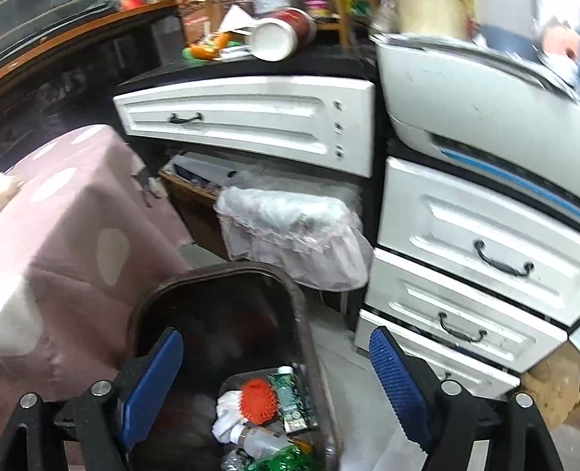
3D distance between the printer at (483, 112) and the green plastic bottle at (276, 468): 0.533 m.
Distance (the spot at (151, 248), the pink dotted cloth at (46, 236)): 0.163 m.
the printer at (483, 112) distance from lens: 0.229 m.
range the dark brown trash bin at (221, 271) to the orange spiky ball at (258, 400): 0.279 m.
